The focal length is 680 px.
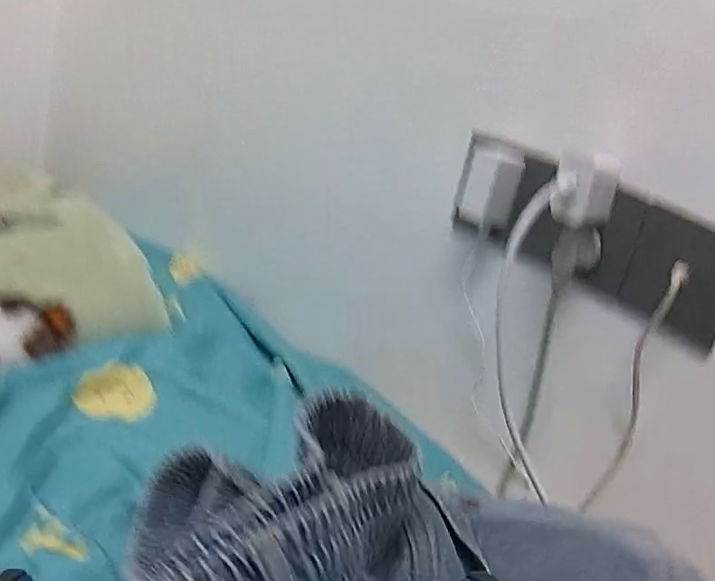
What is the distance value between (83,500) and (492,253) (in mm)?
348

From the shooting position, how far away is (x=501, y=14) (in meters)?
0.496

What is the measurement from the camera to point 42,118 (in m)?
1.112

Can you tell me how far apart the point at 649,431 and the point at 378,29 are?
1.320ft

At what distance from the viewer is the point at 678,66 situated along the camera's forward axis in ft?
1.343

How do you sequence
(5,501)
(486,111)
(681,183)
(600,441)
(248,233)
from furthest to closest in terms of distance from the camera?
(248,233) → (486,111) → (600,441) → (681,183) → (5,501)

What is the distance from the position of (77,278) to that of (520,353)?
359mm

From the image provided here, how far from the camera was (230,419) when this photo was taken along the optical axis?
0.468m

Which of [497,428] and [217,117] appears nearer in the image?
[497,428]

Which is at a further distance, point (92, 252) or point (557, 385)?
point (92, 252)

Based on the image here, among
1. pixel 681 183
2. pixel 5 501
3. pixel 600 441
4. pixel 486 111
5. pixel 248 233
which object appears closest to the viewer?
pixel 5 501

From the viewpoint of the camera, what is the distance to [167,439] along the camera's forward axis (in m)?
0.430

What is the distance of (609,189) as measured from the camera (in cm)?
44.4

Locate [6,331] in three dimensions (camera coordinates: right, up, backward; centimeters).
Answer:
(-26.1, -2.4, -45.6)

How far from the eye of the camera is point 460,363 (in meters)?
0.547

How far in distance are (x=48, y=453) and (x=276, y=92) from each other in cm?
44.6

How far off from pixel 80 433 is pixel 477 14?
439mm

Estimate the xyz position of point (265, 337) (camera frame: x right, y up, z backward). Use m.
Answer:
(-0.085, -0.043, -0.617)

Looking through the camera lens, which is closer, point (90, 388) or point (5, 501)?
point (5, 501)

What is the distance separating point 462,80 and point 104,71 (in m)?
0.644

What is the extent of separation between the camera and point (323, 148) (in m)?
0.643

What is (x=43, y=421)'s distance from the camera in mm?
407

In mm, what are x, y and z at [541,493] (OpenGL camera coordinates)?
(147, -152, -495)
